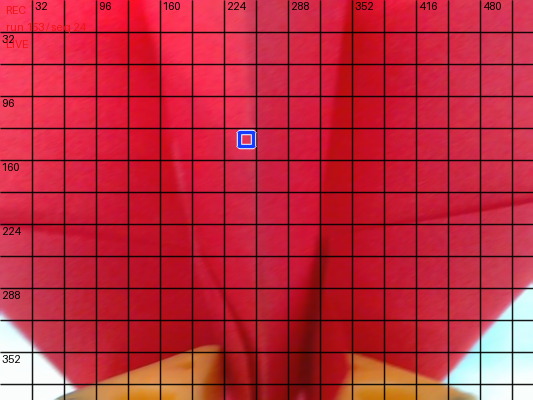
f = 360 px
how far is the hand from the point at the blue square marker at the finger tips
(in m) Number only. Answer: 0.059
